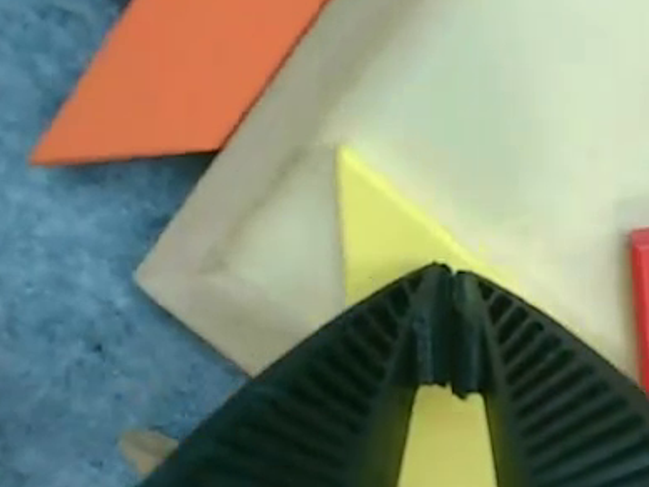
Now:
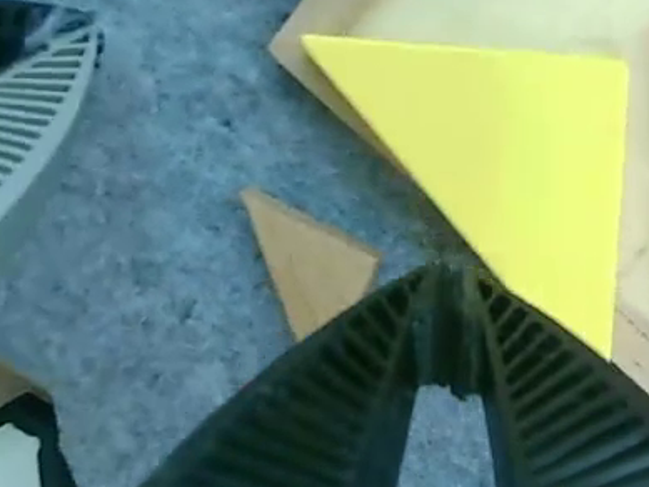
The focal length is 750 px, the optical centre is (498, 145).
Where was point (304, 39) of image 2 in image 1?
[176, 274]
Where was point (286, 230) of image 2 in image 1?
hidden
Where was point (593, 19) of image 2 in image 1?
[536, 226]
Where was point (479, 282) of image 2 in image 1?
on the gripper
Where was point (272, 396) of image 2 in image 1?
on the gripper
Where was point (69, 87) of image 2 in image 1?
out of view
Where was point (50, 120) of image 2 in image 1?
out of view
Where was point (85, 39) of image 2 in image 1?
out of view
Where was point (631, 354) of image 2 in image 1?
out of view
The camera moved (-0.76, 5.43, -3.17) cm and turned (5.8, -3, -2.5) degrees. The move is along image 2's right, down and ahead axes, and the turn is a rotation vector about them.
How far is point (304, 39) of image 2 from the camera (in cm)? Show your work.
Match in image 1: (176, 274)
Lens distortion: small
With the camera's turn undone = (176, 274) rotated by (-5.8, 3, 2.5) degrees = (208, 337)
Parallax in y = 337 - 39 = 298 px
Pixels from centre = 337 - 145 = 192 px
Depth = (focal length * move down - pixels from centre * move ahead) / parallax = (750 * 5.43 - 192 * (-3.17)) / 298 = (4072.5 - (-608.64)) / 298 = 4681.14 / 298 = 15.7 cm
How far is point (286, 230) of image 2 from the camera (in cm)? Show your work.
Match in image 1: hidden, so can't triangulate
Depth by eye ~ 16.4 cm
